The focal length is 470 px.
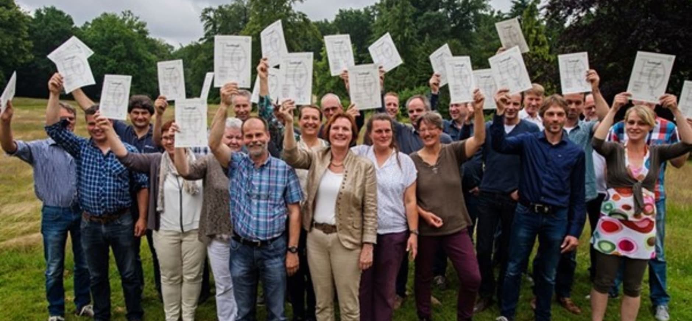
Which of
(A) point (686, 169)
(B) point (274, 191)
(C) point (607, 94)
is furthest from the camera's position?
(C) point (607, 94)

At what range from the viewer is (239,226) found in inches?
161

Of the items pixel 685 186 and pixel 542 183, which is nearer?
pixel 542 183

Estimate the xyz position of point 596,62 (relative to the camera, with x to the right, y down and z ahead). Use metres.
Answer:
(9.82, -3.86, 18.56)

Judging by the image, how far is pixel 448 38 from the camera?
58938 millimetres

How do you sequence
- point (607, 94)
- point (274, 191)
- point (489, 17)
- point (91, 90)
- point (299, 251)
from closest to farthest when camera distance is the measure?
point (274, 191), point (299, 251), point (607, 94), point (91, 90), point (489, 17)

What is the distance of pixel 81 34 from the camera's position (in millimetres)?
56062

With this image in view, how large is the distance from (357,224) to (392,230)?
0.41m

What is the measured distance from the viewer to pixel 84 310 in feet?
17.6

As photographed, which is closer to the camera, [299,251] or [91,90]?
[299,251]

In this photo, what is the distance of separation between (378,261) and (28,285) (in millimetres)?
5003

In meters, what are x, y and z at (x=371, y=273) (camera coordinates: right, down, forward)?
(0.24, 1.06, 4.45)

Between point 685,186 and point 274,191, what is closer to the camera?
point 274,191

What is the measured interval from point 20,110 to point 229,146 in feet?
117

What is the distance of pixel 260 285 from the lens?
6.46 meters

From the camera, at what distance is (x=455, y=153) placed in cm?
468

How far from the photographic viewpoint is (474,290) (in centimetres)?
471

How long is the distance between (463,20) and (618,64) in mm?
45218

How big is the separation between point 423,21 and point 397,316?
57031mm

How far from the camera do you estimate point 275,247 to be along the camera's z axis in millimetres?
4109

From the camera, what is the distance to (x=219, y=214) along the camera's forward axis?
14.6 ft

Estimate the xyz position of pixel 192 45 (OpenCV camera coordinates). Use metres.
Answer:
(-18.99, -14.26, 58.56)

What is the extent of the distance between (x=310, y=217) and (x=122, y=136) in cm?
289
